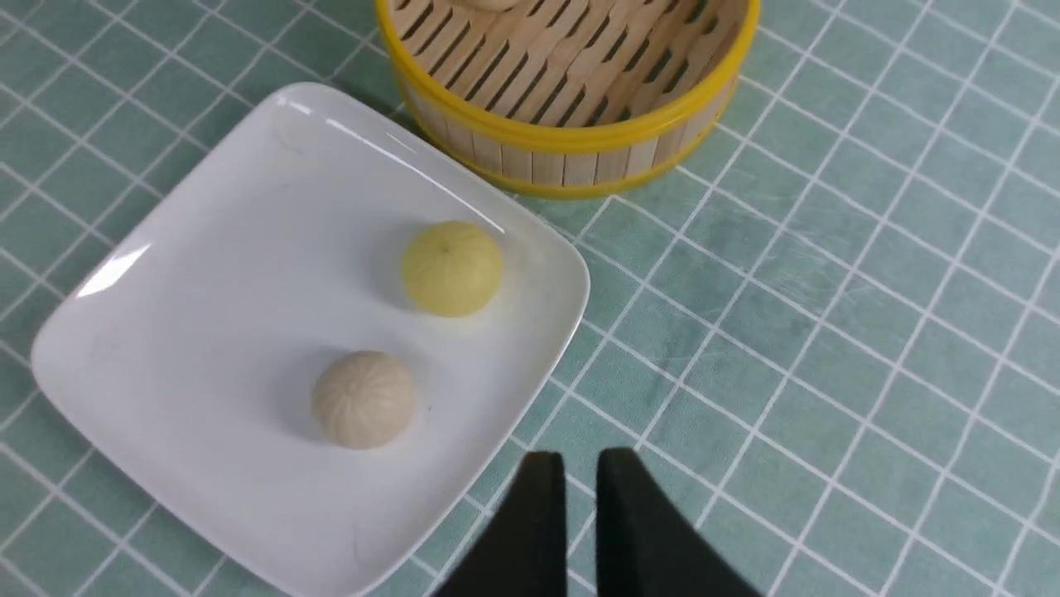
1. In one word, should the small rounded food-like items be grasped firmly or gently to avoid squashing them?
Gently
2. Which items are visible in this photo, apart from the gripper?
A plate holding two rounded bun-like items and a slatted steamer basket with a pale item partly in view rest on a grid-patterned surface.
3. Judging by the image, how wide do you think the browner tan bun at (363, 399) is? [millimetres] Digits only.
51
4. What does the yellow bun at (450, 267) measure across? [millimetres] Digits only.
56
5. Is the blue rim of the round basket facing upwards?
The upward-facing rim of the round basket is yellow, not blue.
